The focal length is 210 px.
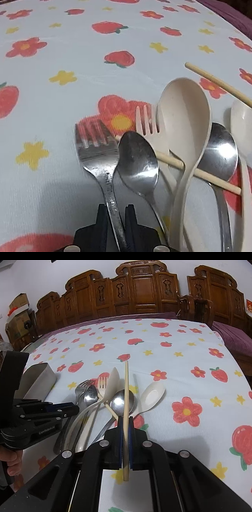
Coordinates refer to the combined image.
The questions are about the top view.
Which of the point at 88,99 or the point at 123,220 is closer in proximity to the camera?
the point at 123,220

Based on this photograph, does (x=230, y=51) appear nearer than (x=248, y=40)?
Yes

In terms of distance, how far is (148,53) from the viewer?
0.827ft

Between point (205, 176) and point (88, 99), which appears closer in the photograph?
point (205, 176)

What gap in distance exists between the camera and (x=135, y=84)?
208 mm

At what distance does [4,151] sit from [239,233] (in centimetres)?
19.3

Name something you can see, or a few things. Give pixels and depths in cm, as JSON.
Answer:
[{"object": "small metal spoon", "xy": [138, 161], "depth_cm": 13.4}, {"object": "cream fork", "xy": [145, 124], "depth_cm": 16.7}, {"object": "large cream spoon", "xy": [184, 112], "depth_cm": 15.2}, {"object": "small cream spoon", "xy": [244, 126], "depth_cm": 18.8}, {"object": "larger metal spoon", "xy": [219, 152], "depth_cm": 14.1}, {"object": "metal fork", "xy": [95, 146], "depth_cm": 14.3}]

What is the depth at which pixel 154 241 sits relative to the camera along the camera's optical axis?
0.082 meters

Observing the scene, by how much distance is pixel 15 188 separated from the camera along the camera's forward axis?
125 millimetres

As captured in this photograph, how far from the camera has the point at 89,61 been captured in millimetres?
227

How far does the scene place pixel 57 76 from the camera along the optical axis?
204 mm

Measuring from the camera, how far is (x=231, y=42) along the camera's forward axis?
0.340 meters

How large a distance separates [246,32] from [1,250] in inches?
40.52

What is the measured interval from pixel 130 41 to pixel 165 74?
0.081m

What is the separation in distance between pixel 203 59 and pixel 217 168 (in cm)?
18.4

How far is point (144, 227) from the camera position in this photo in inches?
3.66

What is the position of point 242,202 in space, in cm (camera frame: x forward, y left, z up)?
(13.3, -9.1, -5.5)

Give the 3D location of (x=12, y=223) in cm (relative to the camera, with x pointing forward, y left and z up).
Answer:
(10.9, 7.5, -6.2)
